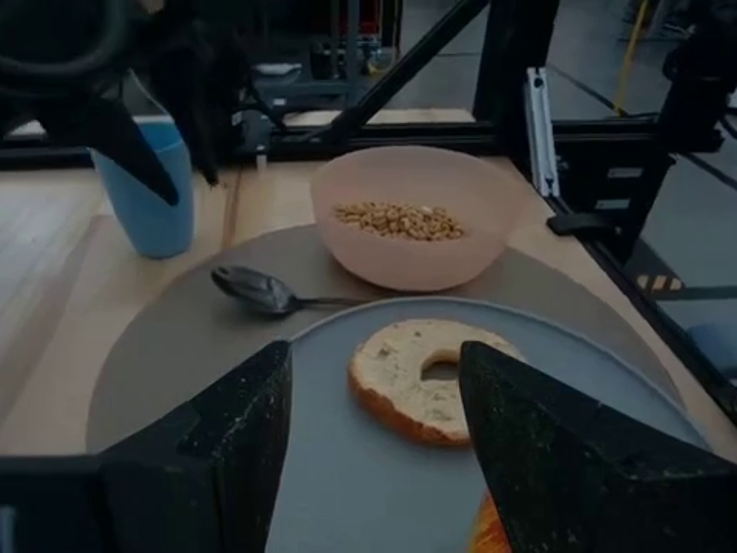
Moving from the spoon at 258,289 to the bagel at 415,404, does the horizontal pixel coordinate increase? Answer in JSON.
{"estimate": "yes"}
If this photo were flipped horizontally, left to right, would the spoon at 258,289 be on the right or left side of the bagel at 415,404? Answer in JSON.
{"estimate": "right"}
